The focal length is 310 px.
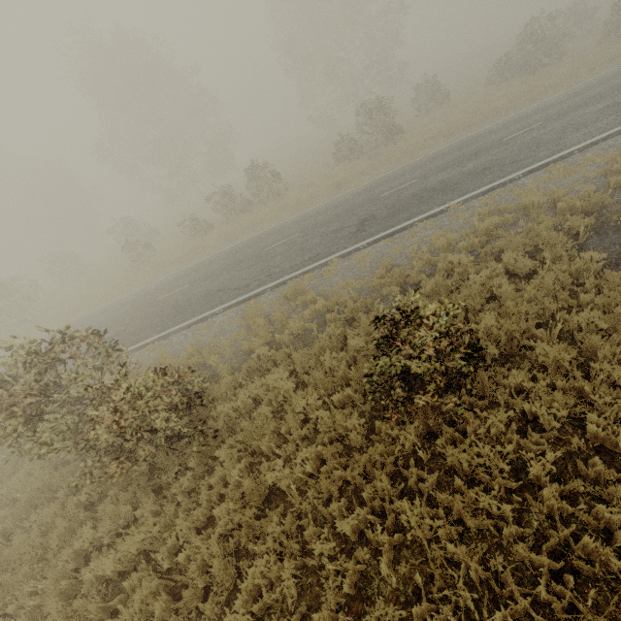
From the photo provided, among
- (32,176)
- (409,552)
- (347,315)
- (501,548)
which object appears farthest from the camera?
(32,176)

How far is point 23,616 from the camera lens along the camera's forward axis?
520cm

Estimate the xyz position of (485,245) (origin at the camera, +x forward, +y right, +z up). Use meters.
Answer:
(8.57, 4.83, 1.81)

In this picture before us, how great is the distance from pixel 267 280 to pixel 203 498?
25.2ft

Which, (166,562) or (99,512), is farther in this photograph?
(99,512)

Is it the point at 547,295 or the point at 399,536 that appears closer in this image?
the point at 399,536

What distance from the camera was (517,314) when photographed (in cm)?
598

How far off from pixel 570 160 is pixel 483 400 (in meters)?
10.1

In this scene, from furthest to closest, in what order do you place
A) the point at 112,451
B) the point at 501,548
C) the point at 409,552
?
the point at 112,451 > the point at 409,552 > the point at 501,548

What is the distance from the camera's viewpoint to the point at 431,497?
14.8ft

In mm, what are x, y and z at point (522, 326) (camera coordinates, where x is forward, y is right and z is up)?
(5578, 3809, -288)

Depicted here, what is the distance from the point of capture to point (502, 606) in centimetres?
320

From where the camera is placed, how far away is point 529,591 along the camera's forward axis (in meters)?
3.35

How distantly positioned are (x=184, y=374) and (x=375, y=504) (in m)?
4.46

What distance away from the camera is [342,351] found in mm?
6965

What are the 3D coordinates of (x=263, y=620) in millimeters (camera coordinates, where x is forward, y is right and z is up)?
(4133, -626, -4126)

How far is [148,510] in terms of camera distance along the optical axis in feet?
19.2

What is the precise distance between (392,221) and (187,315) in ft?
28.5

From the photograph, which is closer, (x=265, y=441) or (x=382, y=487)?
(x=382, y=487)

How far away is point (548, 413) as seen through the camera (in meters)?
4.77

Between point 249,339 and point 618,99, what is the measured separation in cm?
1709

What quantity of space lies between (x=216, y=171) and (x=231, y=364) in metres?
34.0

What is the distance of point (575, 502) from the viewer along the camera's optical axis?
3.86 meters
